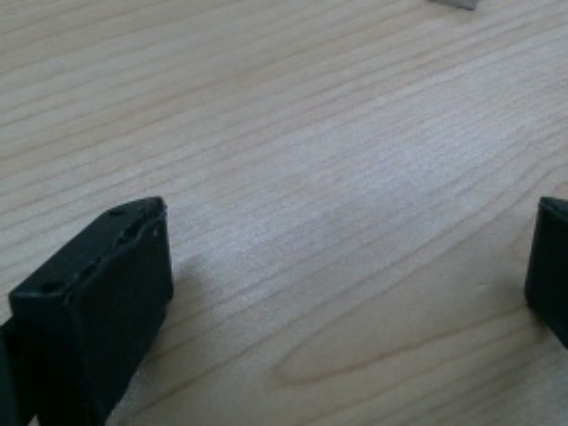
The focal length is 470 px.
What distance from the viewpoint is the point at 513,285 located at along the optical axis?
10.3 centimetres

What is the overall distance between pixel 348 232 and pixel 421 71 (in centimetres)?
5.6

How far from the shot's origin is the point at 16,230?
114 millimetres

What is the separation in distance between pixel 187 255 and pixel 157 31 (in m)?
0.075

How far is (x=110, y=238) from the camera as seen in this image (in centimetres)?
7.6

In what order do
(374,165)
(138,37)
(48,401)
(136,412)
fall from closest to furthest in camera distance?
(48,401), (136,412), (374,165), (138,37)

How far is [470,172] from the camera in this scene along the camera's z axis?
0.380 ft

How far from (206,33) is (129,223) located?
0.083 m

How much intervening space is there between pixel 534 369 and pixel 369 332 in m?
0.035

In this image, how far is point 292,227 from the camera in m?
0.111

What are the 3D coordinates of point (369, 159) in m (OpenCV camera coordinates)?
(0.022, -0.014, 0.119)

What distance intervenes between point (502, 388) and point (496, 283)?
0.022 m

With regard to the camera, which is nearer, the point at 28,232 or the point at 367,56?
the point at 28,232

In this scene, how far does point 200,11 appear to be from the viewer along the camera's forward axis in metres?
0.146

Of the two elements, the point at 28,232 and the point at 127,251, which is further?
the point at 28,232

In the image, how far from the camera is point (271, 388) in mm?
95

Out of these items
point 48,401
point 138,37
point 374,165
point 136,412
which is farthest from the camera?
point 138,37

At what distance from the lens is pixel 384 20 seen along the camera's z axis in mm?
141

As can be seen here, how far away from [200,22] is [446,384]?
12.1 cm

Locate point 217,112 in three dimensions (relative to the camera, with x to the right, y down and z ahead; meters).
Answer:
(-0.018, -0.028, 0.127)

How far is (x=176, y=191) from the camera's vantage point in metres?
0.117

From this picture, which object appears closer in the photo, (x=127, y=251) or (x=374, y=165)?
(x=127, y=251)

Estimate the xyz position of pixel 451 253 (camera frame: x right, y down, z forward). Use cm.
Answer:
(3.9, 0.9, 10.6)
